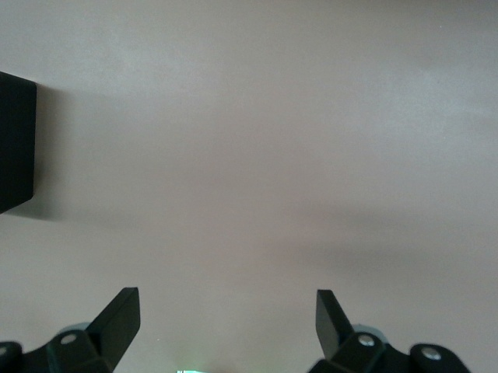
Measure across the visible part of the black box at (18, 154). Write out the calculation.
Real size ≈ 22.0 cm
Edge pixels: (18, 78), (18, 204)
Size in pixels = 204 - 78 = 126 px
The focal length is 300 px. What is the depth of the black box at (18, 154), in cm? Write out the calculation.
Distance from the camera = focal length · real size / size in pixels = 300 · 22.0 / 126 = 52.4 cm
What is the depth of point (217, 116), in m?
0.543
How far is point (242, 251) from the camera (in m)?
0.593
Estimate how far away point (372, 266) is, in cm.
59.9
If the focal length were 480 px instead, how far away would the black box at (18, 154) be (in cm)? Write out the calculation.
Distance from the camera = focal length · real size / size in pixels = 480 · 22.0 / 126 = 83.8 cm
